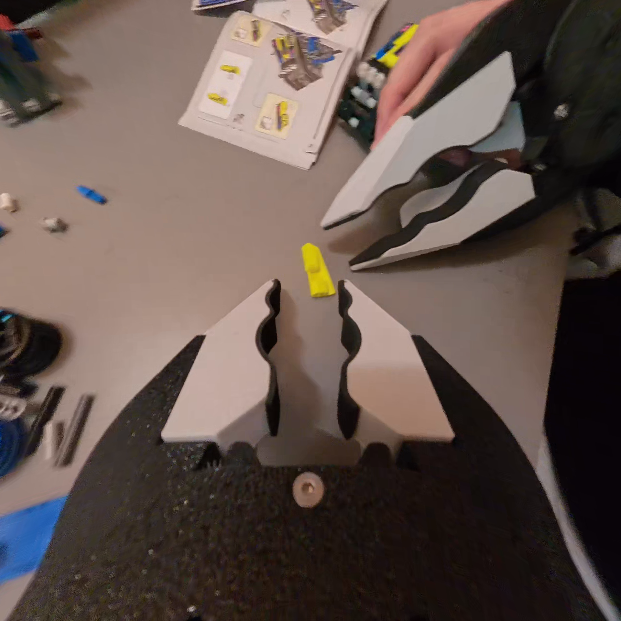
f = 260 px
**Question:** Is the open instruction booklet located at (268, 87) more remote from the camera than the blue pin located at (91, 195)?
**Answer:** Yes.

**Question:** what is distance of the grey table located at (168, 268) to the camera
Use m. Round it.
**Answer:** About 0.16 m.

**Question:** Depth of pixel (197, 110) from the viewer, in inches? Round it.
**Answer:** About 8 in.

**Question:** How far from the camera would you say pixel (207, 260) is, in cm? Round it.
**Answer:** About 17 cm.

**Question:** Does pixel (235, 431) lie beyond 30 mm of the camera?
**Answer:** Yes.

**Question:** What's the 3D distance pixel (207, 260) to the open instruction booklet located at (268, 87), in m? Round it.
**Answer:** About 0.15 m.

